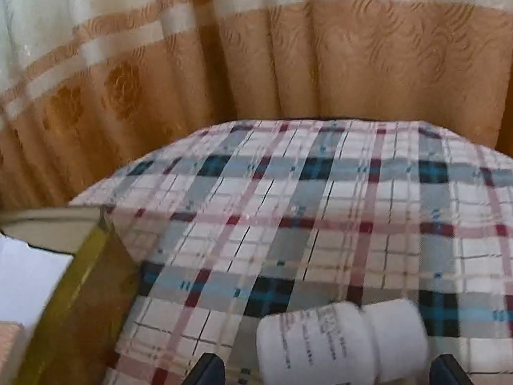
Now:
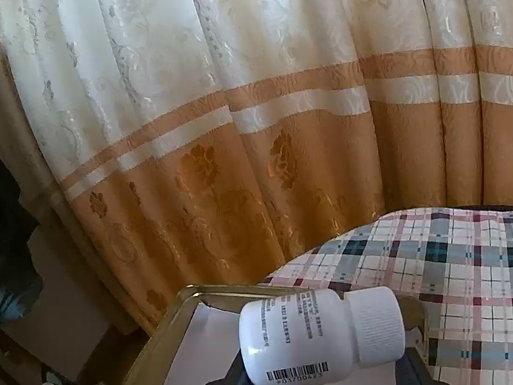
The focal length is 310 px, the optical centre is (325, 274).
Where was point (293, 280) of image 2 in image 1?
[79, 206]
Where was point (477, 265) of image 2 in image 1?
[255, 178]
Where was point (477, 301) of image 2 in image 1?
[233, 220]
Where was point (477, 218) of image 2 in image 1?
[284, 128]
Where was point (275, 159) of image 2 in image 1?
[110, 90]
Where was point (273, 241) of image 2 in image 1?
hidden
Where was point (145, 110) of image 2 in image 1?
[21, 57]
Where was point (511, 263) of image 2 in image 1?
[304, 176]
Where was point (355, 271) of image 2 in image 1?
[126, 192]
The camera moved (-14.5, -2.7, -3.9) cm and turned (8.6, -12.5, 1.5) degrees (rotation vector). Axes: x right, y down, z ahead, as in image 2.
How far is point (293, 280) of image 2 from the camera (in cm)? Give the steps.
Same point in image 1: (79, 206)
Lens distortion: too large to triangulate
Estimated depth: about 30.2 cm
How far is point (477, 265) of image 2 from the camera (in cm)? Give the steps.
Same point in image 1: (255, 178)
Lens distortion: too large to triangulate
Estimated depth: about 26.3 cm
